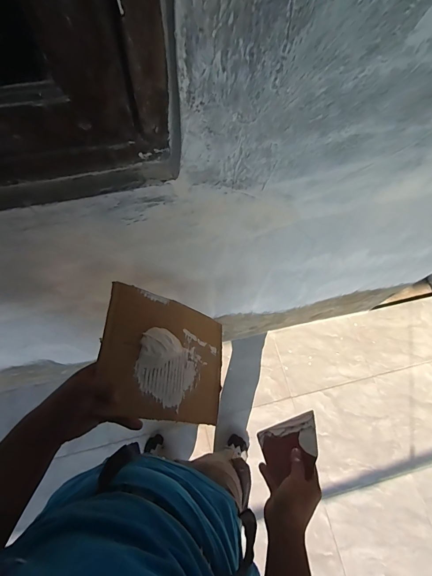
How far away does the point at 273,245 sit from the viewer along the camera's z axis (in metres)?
0.637

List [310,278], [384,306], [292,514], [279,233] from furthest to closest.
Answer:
[384,306] → [310,278] → [279,233] → [292,514]

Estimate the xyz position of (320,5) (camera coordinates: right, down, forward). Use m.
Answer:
(0.082, -0.222, 0.253)

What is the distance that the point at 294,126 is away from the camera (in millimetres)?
363

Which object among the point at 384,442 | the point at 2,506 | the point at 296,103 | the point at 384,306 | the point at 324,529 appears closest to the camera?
the point at 296,103

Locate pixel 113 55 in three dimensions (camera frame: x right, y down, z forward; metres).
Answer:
(-0.090, -0.204, 0.283)

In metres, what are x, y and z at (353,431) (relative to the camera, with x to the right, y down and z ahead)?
(0.583, 0.608, 1.366)

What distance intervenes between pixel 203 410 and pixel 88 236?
33.3cm

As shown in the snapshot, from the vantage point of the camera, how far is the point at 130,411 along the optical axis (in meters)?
0.444

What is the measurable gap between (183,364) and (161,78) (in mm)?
393

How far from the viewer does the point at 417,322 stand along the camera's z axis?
157.7 cm

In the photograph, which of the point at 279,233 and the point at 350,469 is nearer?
the point at 279,233

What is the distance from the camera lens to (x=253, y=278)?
31.42 inches

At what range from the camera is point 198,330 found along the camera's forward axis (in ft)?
1.907

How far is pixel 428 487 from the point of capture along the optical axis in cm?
130.1

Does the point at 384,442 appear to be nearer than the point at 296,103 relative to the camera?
No

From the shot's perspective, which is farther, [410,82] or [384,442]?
[384,442]

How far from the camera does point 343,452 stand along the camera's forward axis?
134.0cm

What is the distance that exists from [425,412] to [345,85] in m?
1.528

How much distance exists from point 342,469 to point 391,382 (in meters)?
0.450

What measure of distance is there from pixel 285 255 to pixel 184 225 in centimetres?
28.5

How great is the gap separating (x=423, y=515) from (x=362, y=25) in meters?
1.644

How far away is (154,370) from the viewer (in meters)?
0.486
